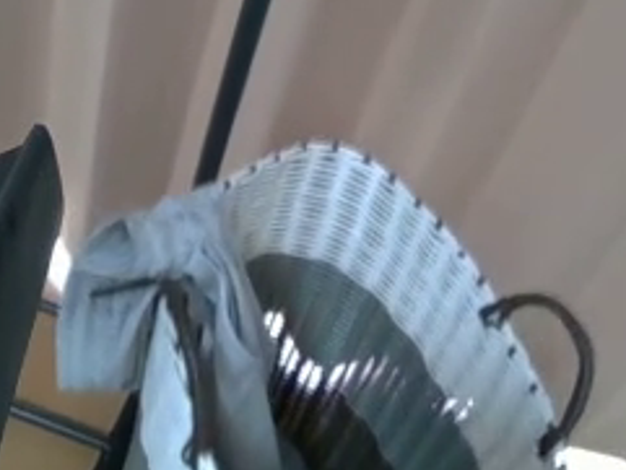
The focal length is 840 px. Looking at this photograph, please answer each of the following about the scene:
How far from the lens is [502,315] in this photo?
755 mm

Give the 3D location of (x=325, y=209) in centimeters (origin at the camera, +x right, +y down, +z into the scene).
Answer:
(1.4, -2.9, 93.0)

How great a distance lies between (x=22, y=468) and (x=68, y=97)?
44.4 cm

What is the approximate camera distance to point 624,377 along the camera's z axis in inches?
46.27

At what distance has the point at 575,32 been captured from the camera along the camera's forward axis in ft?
2.80

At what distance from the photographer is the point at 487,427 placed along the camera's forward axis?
30.80 inches

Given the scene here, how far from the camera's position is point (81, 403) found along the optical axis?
1.05 m

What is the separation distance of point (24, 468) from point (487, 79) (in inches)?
27.11

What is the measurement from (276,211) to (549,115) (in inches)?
12.54

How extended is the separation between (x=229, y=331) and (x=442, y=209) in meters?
0.48

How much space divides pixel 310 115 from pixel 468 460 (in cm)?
42.0

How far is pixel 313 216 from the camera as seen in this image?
941mm

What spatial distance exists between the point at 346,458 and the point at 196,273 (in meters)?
0.51

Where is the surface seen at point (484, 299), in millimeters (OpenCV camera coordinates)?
(156, 59, 773)

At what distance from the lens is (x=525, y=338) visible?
113.9cm

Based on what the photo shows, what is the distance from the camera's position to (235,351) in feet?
2.07

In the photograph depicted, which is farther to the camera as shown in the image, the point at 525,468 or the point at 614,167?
the point at 614,167

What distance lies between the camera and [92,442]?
3.333 ft

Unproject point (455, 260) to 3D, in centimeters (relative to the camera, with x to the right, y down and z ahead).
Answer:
(13.4, 2.4, 80.0)

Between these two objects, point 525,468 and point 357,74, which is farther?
point 357,74
